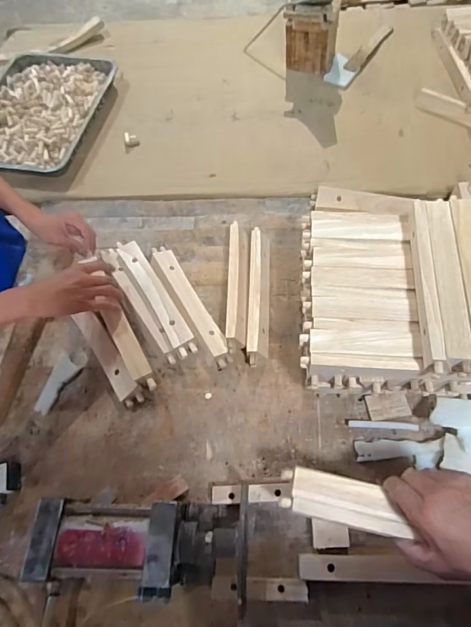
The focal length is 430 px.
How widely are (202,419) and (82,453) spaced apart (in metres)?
0.20

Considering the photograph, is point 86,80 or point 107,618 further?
point 86,80

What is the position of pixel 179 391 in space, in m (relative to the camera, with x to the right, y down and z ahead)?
(-0.093, 0.130, 0.733)

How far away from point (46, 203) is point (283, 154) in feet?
1.74

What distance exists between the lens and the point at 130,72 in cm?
112.7

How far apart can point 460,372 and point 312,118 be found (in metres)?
0.71

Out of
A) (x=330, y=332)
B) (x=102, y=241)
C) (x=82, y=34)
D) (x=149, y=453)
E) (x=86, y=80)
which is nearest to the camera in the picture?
(x=330, y=332)

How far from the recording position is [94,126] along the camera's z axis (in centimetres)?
102.4

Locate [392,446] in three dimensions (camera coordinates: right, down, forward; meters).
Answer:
(0.240, 0.202, 0.646)

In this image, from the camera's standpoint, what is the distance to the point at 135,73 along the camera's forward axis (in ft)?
3.69

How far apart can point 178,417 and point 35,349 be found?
29.8 cm

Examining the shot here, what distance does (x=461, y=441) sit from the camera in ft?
2.00

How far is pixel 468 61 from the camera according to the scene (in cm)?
96.6

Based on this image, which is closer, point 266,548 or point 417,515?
point 417,515

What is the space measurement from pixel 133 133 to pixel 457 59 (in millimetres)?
804

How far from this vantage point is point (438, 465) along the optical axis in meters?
0.62

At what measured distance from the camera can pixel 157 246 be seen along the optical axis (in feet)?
2.83

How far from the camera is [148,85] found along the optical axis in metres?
1.10

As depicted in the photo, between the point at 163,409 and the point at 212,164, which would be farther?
the point at 212,164

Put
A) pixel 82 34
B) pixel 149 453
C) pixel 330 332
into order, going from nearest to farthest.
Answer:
pixel 330 332 → pixel 149 453 → pixel 82 34

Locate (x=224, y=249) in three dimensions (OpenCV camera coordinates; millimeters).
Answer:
(-21, -129, 852)

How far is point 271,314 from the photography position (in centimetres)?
78.0

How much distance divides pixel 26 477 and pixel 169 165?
676mm
